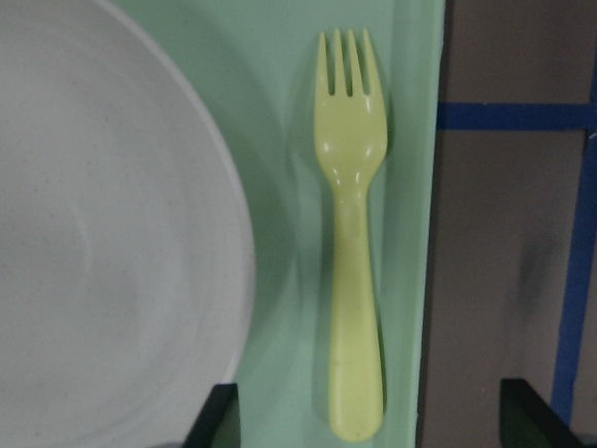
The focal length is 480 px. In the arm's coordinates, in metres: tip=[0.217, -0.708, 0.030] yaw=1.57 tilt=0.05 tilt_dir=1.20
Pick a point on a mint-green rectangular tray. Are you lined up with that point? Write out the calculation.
Mint-green rectangular tray: at (241, 35)
Where the gripper would land: (358, 361)
Error right in the picture ≈ -0.040 m
Error up in the picture ≈ 0.124 m
Picture right, in the arm's axes = (cos(yaw), sin(yaw)) = (cos(1.57), sin(1.57)) = (0.001, 1.000)
Picture up, in the arm's axes = (-sin(yaw), cos(yaw)) = (-1.000, 0.001)
Move = error right · picture right + error up · picture up = -0.040 · (0.001, 1.000) + 0.124 · (-1.000, 0.001) = (-0.124, -0.040) m
Goal = tip + move = (0.217, -0.708) + (-0.124, -0.040) = (0.093, -0.748) m
Length of the move = √((-0.124)² + (-0.040)²) = 0.130 m
Lined up (within 0.02 m)? 0.130 ≥ 0.02, so no
